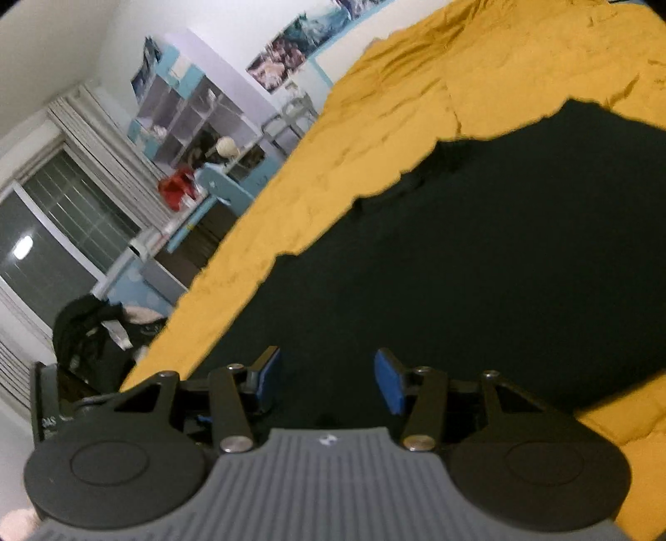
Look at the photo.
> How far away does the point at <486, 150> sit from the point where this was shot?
I'd say 31.7 cm.
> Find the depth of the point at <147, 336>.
It's 188.8 cm away.
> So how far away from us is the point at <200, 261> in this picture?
266.6 cm or so.
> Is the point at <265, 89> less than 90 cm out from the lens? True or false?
false
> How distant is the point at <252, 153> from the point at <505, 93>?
About 197.7 cm.
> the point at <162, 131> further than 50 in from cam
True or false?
true
